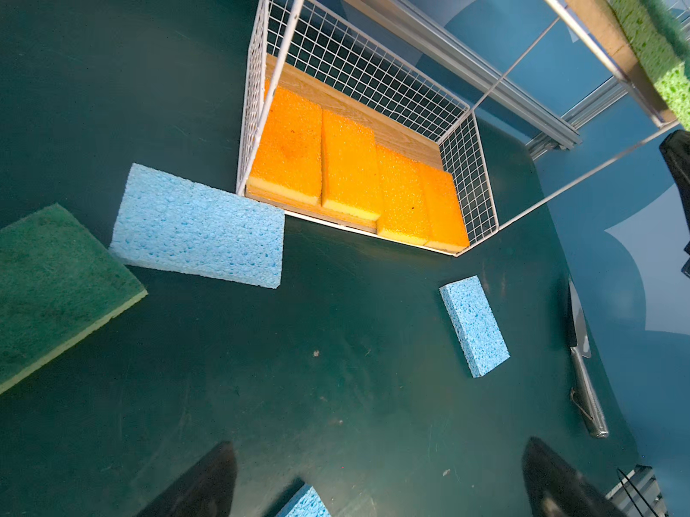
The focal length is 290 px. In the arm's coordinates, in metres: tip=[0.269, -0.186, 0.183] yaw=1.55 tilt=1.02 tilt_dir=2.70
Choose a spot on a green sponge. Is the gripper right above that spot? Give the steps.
Green sponge: pixel (50, 284)
Going straight down, the gripper lands at: (258, 424)
Gap right in the image ≈ -0.138 m
Gap up in the image ≈ 0.075 m
Image right, in the arm's axes = (cos(yaw), sin(yaw)) = (cos(1.55), sin(1.55)) = (0.021, 1.000)
Image up, in the arm's axes = (-sin(yaw), cos(yaw)) = (-1.000, 0.021)
Move = gap right * image right + gap up * image up = -0.138 * (0.021, 1.000) + 0.075 * (-1.000, 0.021) = (-0.078, -0.136) m
New position = tip + move = (0.269, -0.186) + (-0.078, -0.136) = (0.191, -0.322) m
Length of the move = sqrt((-0.078)^2 + (-0.136)^2) = 0.157 m
Lined up (within 0.02 m)? 0.157 >= 0.02, so no
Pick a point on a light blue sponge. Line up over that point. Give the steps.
Light blue sponge: pixel (308, 499)
Going straight down, the gripper lands at: (258, 424)
Gap right in the image ≈ 0.040 m
Gap up in the image ≈ -0.048 m
Image right, in the arm's axes = (cos(yaw), sin(yaw)) = (cos(1.55), sin(1.55)) = (0.021, 1.000)
Image up, in the arm's axes = (-sin(yaw), cos(yaw)) = (-1.000, 0.021)
Move = gap right * image right + gap up * image up = 0.040 * (0.021, 1.000) + (-0.048) * (-1.000, 0.021) = (0.049, 0.039) m
New position = tip + move = (0.269, -0.186) + (0.049, 0.039) = (0.318, -0.147) m
Length of the move = sqrt(0.049^2 + 0.039^2) = 0.063 m
Lined up before the move (within 0.02 m)? 0.063 >= 0.02, so no
